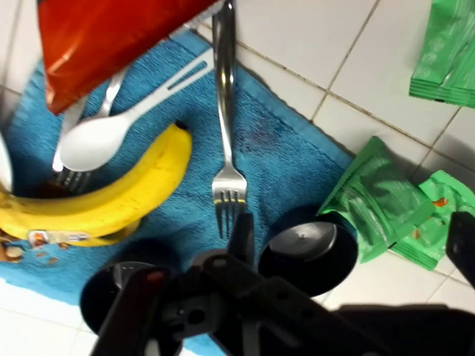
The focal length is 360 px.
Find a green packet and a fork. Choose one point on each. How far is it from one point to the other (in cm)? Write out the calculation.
Green packet: pixel (374, 198), depth ≈ 29.2 cm
Fork: pixel (229, 181), depth ≈ 31.3 cm
Offset in the image plane ≈ 12.1 cm
Depth offset = 31.3 - 29.2 = 2.1 cm
Straight-line distance = √(offset in the image plane² + depth offset²) = √(12.1² + 2.1²) = 12.3 cm
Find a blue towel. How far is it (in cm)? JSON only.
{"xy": [291, 162], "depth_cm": 31.3}
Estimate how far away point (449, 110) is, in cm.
30.8
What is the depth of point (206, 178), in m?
0.314
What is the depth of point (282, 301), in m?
0.089
